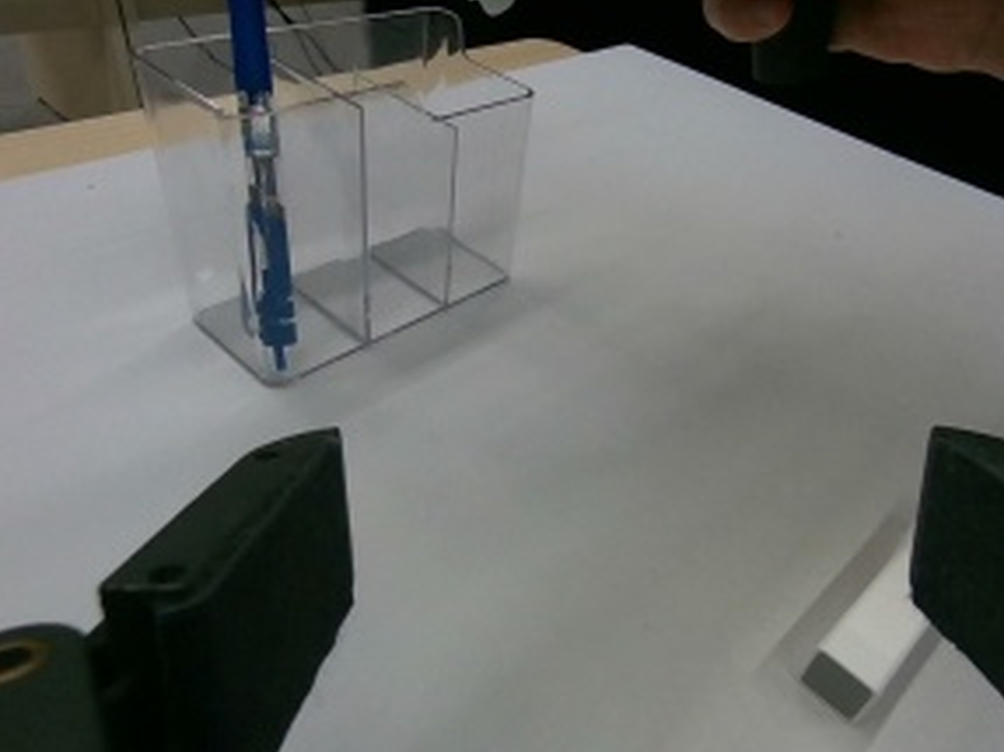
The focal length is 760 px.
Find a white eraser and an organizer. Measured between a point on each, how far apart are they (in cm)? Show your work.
White eraser: at (865, 648), depth ≈ 20.6 cm
Organizer: at (400, 120), depth ≈ 24.9 cm
Gap across the image ≈ 21.1 cm
Depth gap = 24.9 - 20.6 = 4.3 cm
Distance = sqrt(gap across the image^2 + depth gap^2) = sqrt(21.1^2 + 4.3^2) = 21.5 cm
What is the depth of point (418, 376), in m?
0.293
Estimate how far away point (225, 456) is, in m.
0.248
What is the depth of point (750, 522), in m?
0.262
